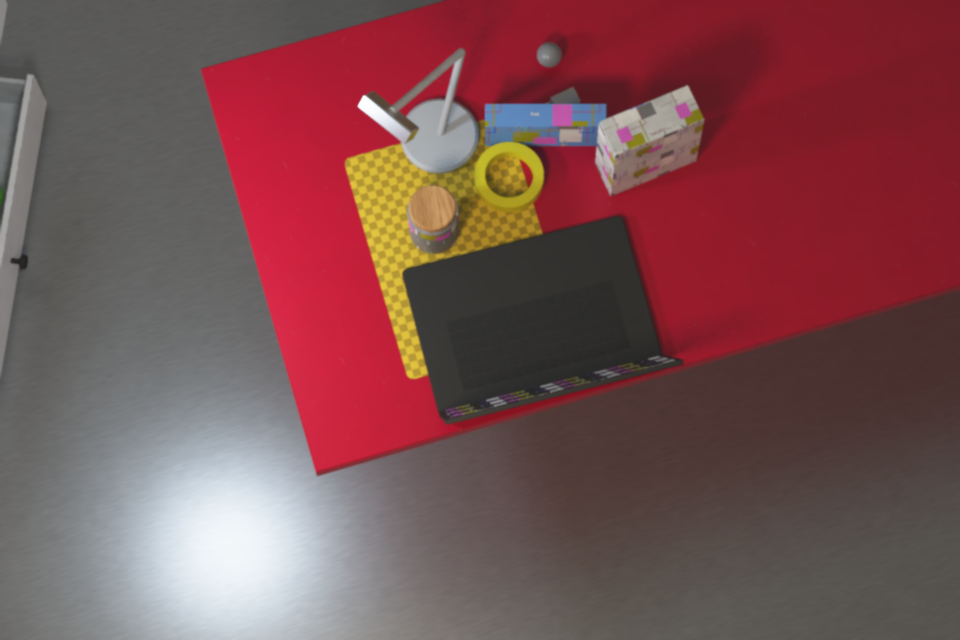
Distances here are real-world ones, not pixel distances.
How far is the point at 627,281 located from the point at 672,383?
762 millimetres

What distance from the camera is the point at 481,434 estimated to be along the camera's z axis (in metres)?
4.867

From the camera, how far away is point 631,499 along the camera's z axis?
483.1 cm

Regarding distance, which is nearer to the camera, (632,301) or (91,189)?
(632,301)

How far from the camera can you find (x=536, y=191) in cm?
418.6

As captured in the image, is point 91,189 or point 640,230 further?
point 91,189

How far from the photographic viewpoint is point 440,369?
412.2 centimetres

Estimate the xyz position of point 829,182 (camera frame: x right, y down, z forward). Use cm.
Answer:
(54.7, -21.5, 421.1)

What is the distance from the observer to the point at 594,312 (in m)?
4.144

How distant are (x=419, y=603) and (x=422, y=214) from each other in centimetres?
97.0

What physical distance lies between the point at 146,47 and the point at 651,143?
1388mm

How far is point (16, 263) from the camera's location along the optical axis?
4875mm

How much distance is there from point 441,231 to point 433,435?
0.312 m

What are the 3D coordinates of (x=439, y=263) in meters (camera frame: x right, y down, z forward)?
(-0.063, -0.088, 4.168)

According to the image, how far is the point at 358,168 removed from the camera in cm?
422.5

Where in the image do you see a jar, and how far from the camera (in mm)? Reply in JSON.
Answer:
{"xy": [433, 219], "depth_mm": 4074}

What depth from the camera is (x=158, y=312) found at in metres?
4.937
